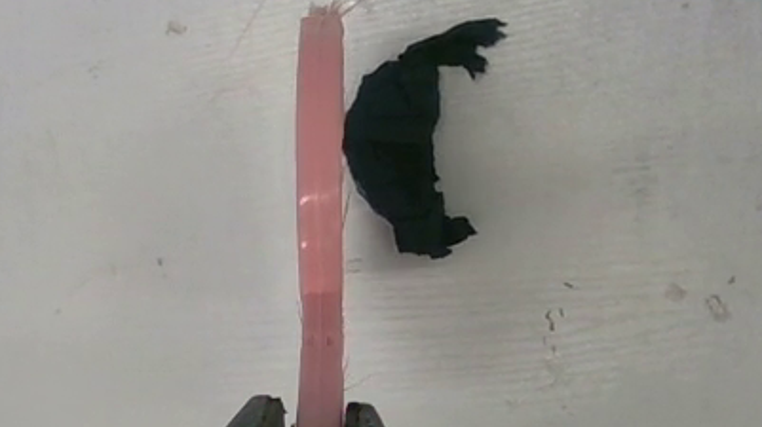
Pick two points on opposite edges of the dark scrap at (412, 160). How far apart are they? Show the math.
Real size ≈ 8.1 cm
Edge pixels: (398, 249), (432, 37)
Apparent size = sqrt((432 - 398)^2 + (249 - 37)^2) = 215 px
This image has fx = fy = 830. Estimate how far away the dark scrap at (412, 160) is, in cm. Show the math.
Depth = focal length * real size / apparent size = 830 * 8.1 / 215 = 31.3 cm
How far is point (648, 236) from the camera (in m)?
0.31
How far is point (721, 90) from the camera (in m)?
0.29
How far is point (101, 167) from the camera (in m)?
0.36
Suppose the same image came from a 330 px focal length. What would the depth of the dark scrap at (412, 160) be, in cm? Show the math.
Depth = focal length * real size / apparent size = 330 * 8.1 / 215 = 12.4 cm
